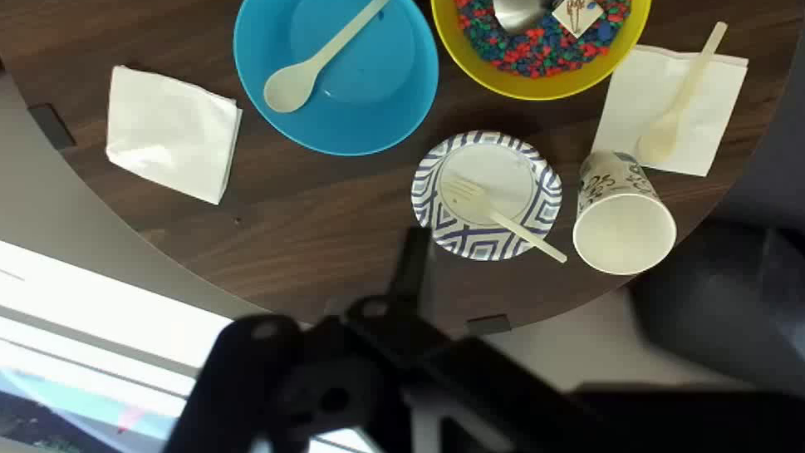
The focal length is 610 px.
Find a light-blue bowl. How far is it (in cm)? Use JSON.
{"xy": [367, 105], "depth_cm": 59.6}
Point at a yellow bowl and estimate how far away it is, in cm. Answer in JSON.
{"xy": [537, 89], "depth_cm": 53.3}
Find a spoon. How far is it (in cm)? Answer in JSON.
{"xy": [290, 83], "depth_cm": 55.9}
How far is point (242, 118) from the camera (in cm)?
62.6
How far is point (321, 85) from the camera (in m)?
0.592
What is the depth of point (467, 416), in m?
0.084
